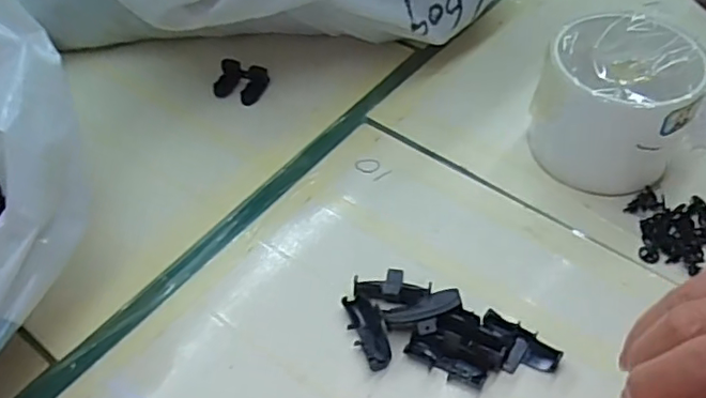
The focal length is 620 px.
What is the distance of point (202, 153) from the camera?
0.419 meters

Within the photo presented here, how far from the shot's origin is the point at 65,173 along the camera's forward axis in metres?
0.288

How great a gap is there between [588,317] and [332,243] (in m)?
0.144

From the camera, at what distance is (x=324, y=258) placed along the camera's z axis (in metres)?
0.352

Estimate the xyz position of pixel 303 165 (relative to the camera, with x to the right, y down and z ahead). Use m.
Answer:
(-0.032, -0.022, 0.402)

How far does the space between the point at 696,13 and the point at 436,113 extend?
0.248 metres

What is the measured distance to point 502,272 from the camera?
0.345m

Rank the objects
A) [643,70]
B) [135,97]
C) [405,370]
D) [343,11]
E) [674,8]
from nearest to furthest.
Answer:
[405,370] → [643,70] → [343,11] → [135,97] → [674,8]

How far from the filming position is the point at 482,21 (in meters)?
0.489

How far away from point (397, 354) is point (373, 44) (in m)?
0.246

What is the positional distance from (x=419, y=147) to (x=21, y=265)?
244 mm

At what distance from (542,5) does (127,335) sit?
411 millimetres

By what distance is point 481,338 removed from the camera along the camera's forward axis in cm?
30.7

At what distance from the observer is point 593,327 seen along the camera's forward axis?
0.324m

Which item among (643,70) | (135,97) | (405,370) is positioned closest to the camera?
(405,370)

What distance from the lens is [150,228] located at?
0.379 m

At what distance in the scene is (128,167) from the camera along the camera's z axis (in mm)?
409

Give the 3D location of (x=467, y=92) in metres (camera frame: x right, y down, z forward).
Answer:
(0.082, -0.076, 0.444)

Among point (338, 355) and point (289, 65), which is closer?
point (338, 355)

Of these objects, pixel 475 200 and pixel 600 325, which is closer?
pixel 600 325

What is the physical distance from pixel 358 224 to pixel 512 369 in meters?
0.119

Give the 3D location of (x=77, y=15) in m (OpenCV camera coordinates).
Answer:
(-0.200, -0.133, 0.450)
